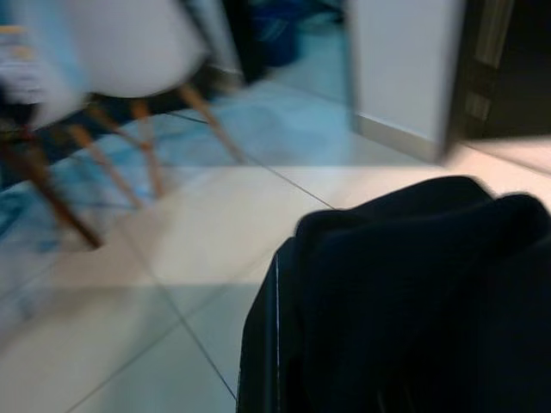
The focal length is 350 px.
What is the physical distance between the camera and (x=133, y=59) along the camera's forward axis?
987 millimetres

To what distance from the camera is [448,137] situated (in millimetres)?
1046

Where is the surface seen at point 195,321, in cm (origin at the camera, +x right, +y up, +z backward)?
(-20.6, -30.6, -89.7)

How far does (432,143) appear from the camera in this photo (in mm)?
1059

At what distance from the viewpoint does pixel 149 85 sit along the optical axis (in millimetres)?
1052

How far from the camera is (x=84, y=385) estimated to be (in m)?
0.859

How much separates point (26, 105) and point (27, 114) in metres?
0.023

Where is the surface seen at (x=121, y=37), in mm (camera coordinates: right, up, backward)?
(-416, 447, -936)

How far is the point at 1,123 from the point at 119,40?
383mm

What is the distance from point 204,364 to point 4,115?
2.729 feet

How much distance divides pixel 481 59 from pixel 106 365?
1259 mm

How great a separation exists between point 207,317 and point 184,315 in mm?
67

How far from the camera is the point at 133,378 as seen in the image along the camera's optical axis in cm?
84.5

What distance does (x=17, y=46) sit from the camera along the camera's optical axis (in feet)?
3.090

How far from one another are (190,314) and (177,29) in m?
0.798

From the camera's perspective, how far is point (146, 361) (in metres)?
0.861

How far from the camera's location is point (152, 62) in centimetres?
100.8

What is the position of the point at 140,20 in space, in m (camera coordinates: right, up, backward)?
(-0.360, 0.487, -0.924)
